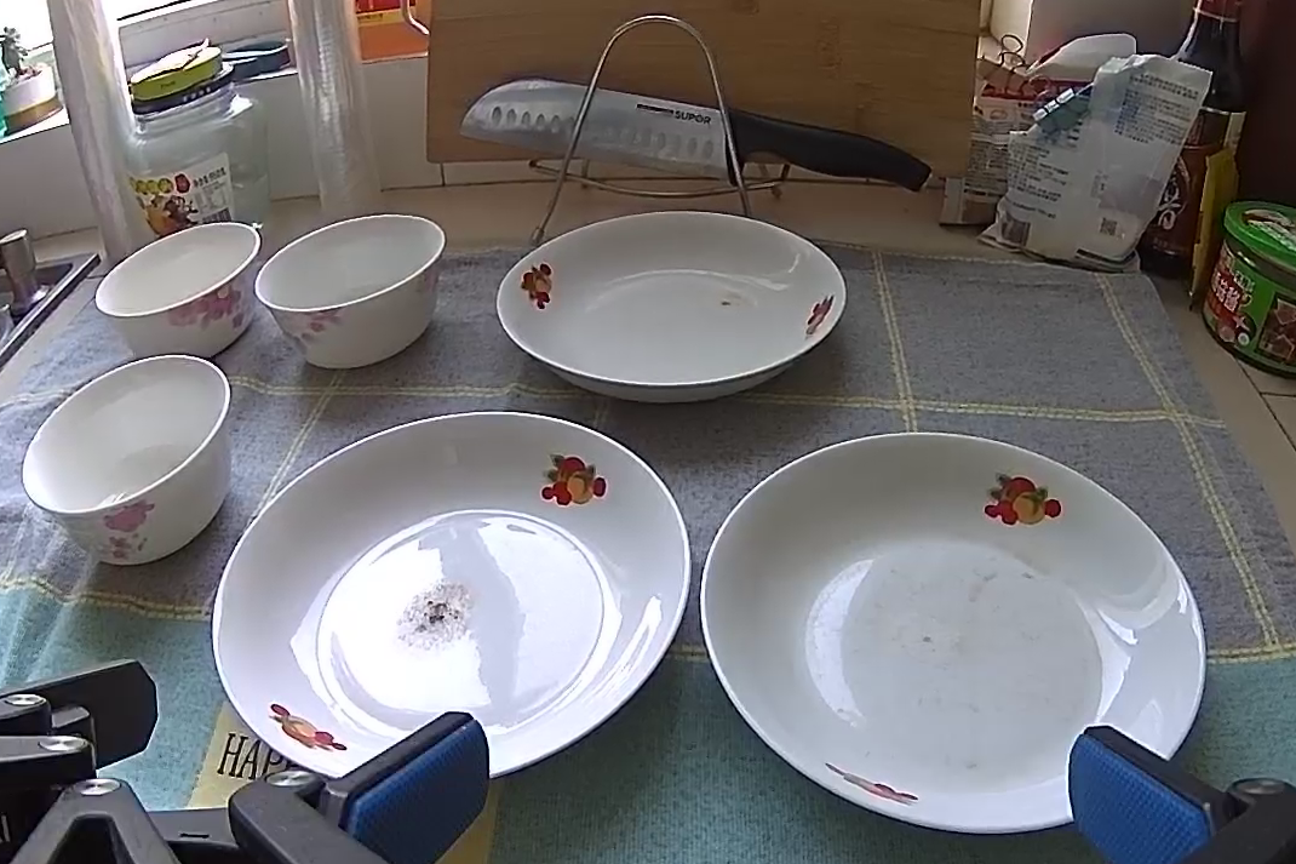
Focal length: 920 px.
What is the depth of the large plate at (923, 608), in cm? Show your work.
Real span ≈ 18.2 cm
Edge pixels: (717, 537), (1188, 725)
Span in pixels = √((1188 − 717)² + (725 − 537)²) = 507 px
Depth = focal length × real span / span in pixels = 920 × 18.2 / 507 = 33.0 cm
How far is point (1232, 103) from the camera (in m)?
0.495
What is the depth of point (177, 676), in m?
0.305
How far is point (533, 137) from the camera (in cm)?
53.4
